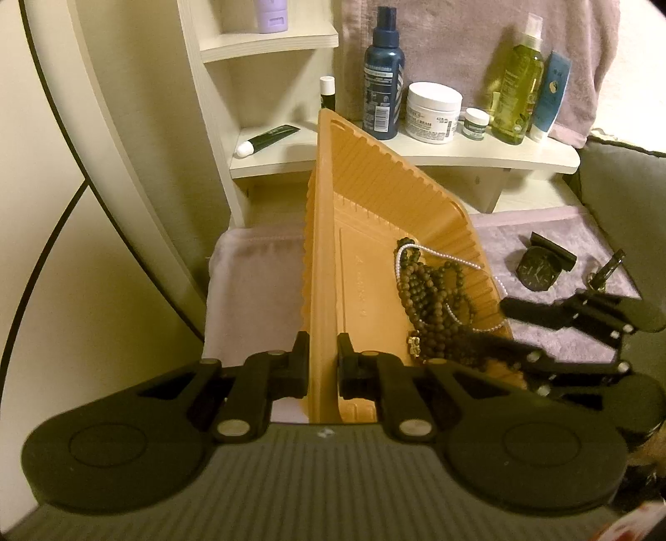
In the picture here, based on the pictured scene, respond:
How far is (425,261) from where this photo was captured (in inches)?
13.48

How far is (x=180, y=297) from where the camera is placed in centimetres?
58.8

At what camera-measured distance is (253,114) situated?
352mm

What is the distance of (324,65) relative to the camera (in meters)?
0.309

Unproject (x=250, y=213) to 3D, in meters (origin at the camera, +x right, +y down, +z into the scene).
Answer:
(-0.096, -0.068, 0.396)

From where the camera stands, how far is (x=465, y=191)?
1.379 feet

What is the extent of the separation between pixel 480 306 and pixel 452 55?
290mm

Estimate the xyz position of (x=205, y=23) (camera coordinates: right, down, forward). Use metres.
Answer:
(-0.110, -0.223, 0.206)

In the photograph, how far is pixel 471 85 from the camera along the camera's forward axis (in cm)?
31.8

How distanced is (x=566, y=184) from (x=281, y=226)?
539 mm

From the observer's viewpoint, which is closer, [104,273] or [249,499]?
[249,499]

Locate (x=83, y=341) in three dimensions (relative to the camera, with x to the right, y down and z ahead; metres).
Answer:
(-0.309, 0.098, 0.302)

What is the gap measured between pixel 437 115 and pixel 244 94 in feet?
0.746

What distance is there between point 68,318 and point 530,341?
1.754 ft

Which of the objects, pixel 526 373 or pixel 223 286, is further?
pixel 223 286

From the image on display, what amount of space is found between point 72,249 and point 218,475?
0.393 m

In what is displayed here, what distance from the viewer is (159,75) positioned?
0.290 metres

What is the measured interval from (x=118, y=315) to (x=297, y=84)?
41.1cm

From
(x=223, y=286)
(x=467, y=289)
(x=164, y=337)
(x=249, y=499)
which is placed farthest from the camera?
(x=164, y=337)

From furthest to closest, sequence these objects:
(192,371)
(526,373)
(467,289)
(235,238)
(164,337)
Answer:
(164,337)
(235,238)
(467,289)
(526,373)
(192,371)

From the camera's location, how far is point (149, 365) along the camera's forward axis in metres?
0.473

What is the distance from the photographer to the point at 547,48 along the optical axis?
25.8 centimetres

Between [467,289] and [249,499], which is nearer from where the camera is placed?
[249,499]
